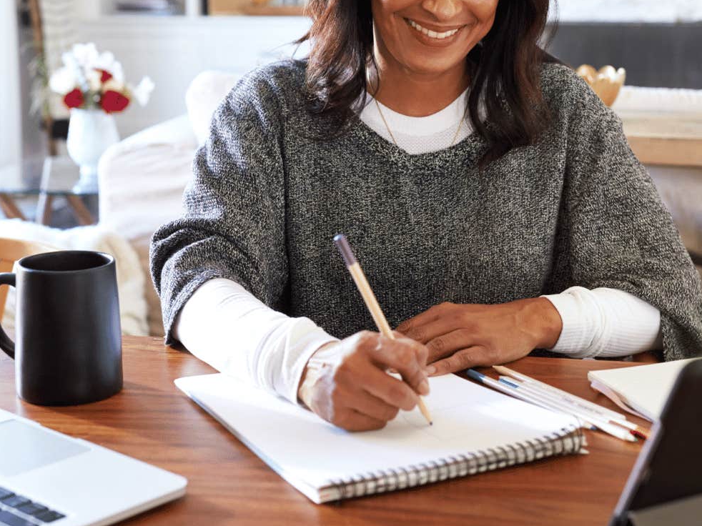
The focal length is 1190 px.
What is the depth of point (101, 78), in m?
3.580
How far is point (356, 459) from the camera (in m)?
0.808
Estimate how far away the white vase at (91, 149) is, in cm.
358.8
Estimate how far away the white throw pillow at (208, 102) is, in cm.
268.2
